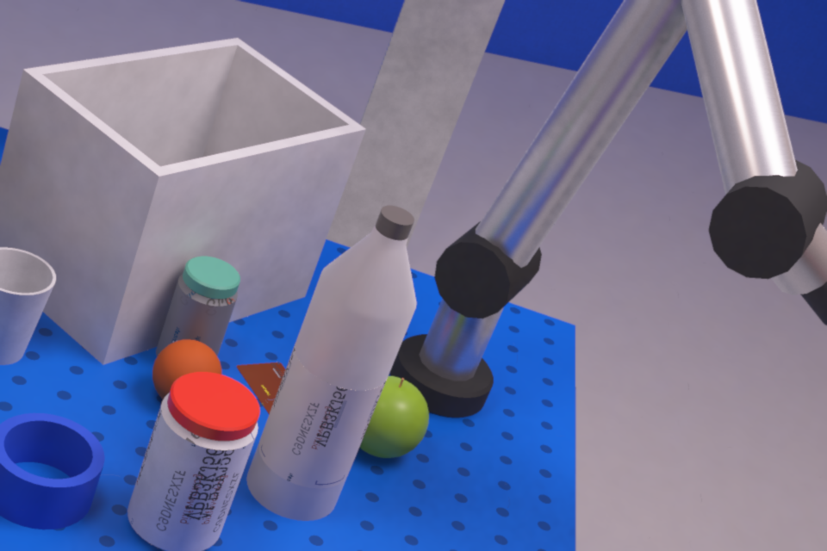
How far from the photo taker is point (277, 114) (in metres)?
1.773

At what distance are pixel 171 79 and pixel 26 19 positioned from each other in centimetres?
205.9

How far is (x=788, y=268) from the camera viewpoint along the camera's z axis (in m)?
1.368

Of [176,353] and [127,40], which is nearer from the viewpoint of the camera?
[176,353]

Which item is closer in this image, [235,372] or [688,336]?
[235,372]

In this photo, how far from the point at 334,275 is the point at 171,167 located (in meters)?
0.218

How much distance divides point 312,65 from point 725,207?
269.2 centimetres

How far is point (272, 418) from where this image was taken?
1476 mm

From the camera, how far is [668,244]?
3.809 metres

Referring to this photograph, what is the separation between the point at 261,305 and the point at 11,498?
464mm

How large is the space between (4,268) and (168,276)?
156mm

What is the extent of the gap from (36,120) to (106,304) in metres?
0.191

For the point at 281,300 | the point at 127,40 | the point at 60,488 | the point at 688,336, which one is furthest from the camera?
the point at 127,40

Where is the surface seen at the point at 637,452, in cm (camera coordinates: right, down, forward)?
(41.6, 32.8, 301.6)

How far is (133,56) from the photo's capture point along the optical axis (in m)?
1.677

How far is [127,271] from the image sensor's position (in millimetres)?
1544

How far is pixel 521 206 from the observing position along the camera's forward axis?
1606mm

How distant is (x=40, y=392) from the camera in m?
1.528

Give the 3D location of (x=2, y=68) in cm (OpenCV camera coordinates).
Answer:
(-86.8, -43.7, 343.4)

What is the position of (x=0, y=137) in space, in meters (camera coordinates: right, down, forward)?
(-0.481, -0.161, 1.893)

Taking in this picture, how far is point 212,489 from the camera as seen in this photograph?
4.489 feet

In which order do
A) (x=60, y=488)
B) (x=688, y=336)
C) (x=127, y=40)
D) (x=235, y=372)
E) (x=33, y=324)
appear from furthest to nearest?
(x=127, y=40) > (x=688, y=336) > (x=235, y=372) > (x=33, y=324) > (x=60, y=488)

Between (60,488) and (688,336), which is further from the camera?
(688,336)
